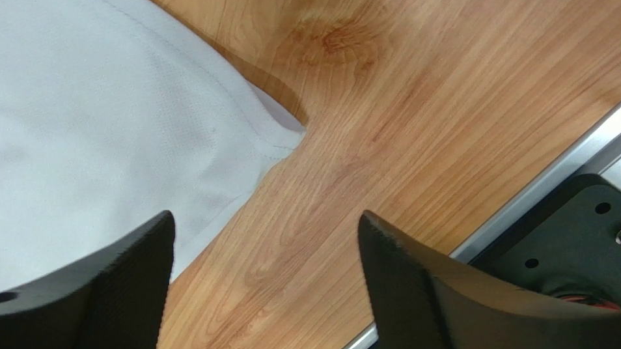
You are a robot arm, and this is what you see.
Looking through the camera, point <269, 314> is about 10.3 inches away.
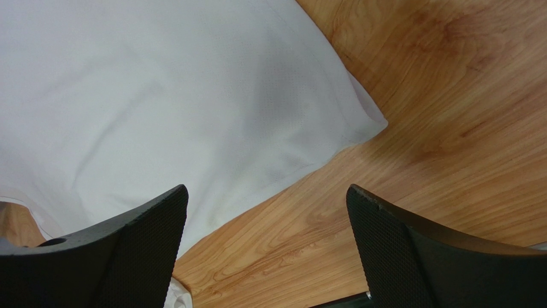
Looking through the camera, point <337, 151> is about 6.6 inches away.
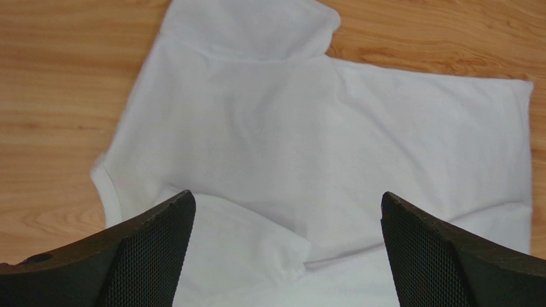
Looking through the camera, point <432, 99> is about 16.4 inches away.
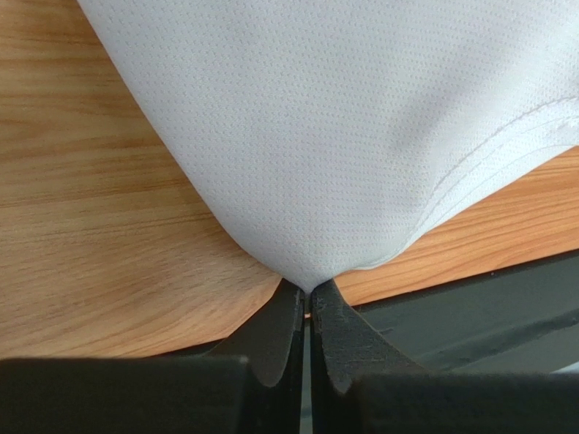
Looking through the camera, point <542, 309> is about 9.8 inches away.
